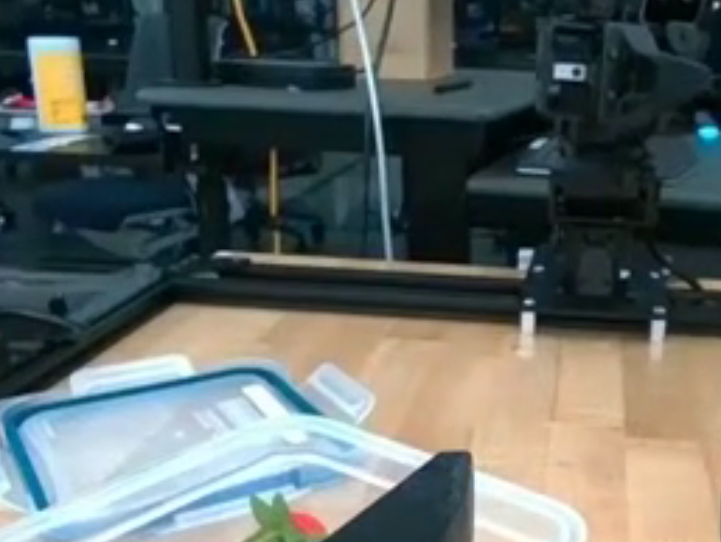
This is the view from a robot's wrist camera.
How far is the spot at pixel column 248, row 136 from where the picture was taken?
114.2 centimeters
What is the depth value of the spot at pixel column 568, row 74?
54.2 centimeters
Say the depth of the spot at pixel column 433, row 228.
109.2 centimeters
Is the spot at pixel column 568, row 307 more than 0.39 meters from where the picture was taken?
yes
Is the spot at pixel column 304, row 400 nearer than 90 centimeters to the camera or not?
yes
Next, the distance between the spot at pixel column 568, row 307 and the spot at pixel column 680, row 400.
15.7 centimeters
